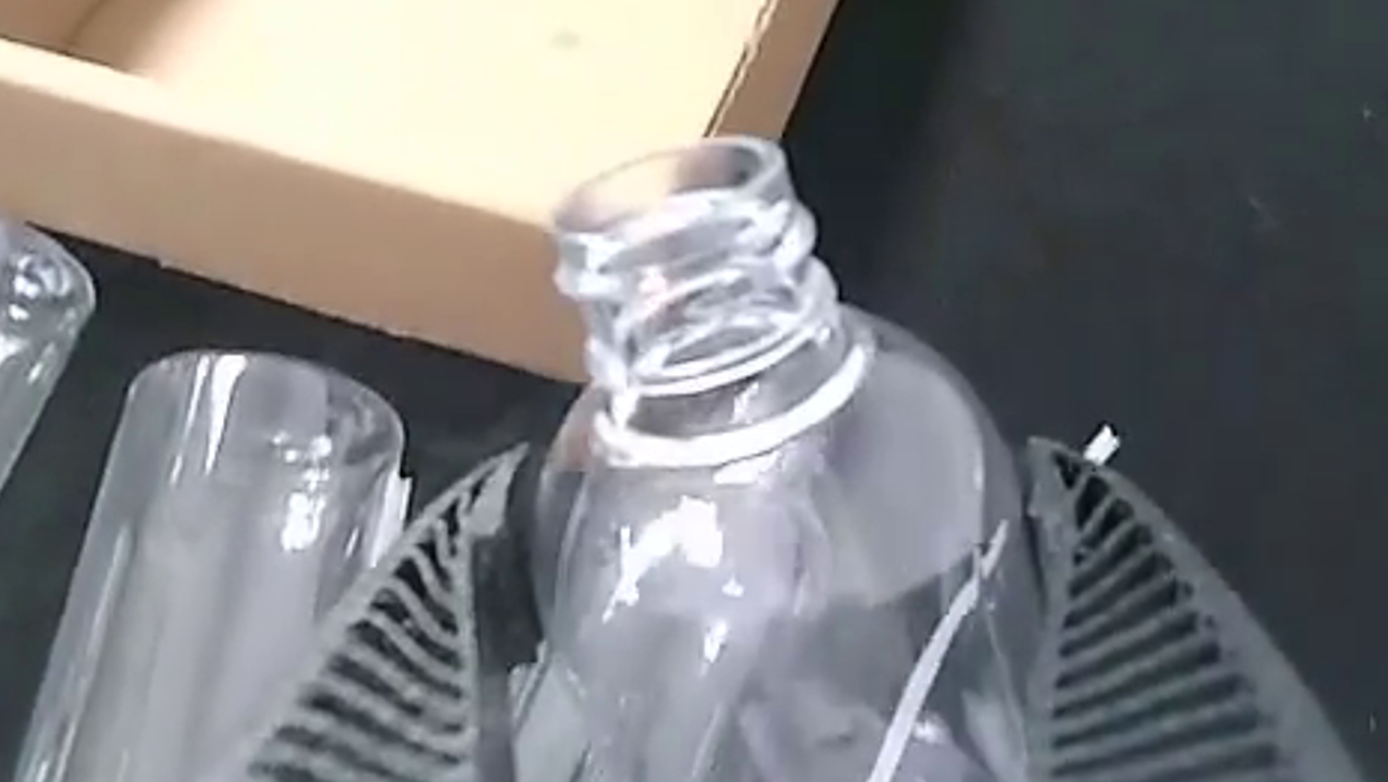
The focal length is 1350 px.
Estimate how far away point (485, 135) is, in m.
0.27
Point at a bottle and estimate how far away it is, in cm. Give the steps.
Location: (792, 613)
Edge pixels: (549, 624), (1030, 570)
Size in the image = sqrt((1030 - 549)**2 + (624 - 570)**2) = 484 px
Physical size ~ 4.1 cm
Distance = focal length * physical size / size in the image = 1350 * 4.1 / 484 = 11.4 cm
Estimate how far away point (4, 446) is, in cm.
22.1
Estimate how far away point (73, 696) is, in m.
0.20
